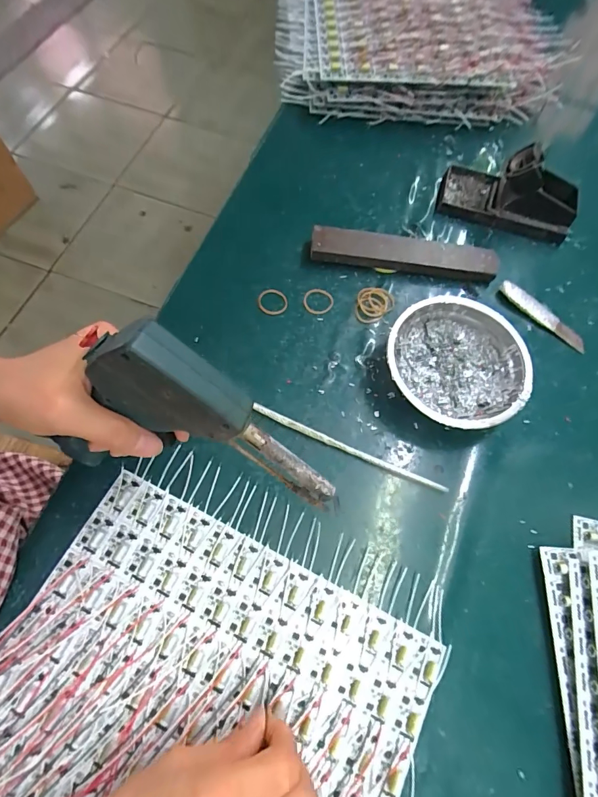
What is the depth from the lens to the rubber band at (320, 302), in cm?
40.7
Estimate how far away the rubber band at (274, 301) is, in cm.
40.5
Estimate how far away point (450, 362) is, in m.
0.348
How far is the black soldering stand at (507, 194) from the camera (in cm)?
44.8
